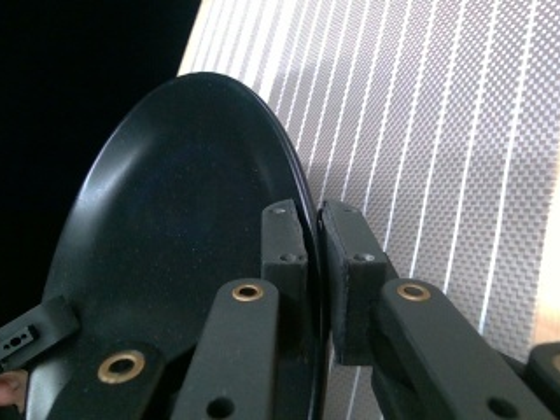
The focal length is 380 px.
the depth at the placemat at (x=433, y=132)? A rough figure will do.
Around 14 centimeters.

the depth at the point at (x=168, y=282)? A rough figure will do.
Around 18 centimeters.

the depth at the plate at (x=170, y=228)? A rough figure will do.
Around 19 centimeters.

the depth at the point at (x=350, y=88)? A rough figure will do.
Around 18 centimeters.

